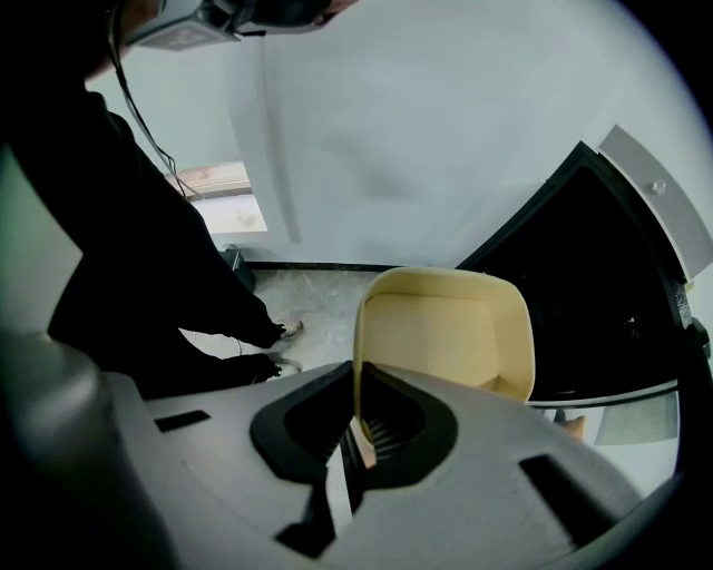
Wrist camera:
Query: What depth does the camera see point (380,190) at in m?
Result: 0.595 meters
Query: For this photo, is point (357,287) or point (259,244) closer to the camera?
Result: Point (259,244)
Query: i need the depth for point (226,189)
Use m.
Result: 0.749 meters
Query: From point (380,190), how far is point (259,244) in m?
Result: 0.657 meters
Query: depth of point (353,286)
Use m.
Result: 1.072 meters
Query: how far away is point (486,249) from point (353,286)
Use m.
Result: 0.793 meters
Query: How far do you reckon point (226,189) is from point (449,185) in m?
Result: 1.138 meters
